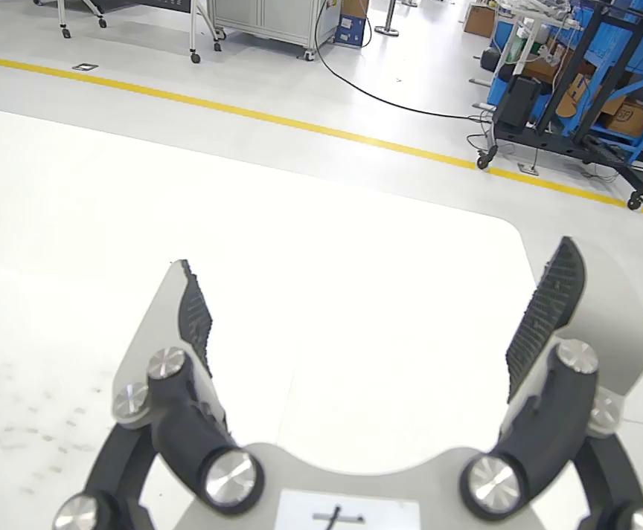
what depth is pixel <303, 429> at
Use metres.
Pixel <303, 429> sits about 0.283 metres away.
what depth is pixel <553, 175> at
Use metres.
Pixel <553, 175> sits about 2.081 metres away.
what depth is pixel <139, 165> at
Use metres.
Pixel <139, 165> sits about 0.480 metres away.
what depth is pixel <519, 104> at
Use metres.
Pixel <519, 104> sits about 1.988 metres away.
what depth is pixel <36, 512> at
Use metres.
Pixel <36, 512> sits about 0.232 metres away.
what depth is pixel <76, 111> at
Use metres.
Pixel <76, 111> sits about 1.951 metres away.
